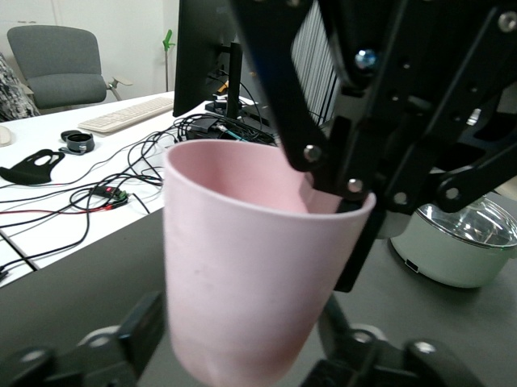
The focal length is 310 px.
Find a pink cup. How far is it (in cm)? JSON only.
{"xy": [255, 262], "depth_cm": 9.5}
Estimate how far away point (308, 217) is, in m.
0.089
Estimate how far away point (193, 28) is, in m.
0.798
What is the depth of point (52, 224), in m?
0.672
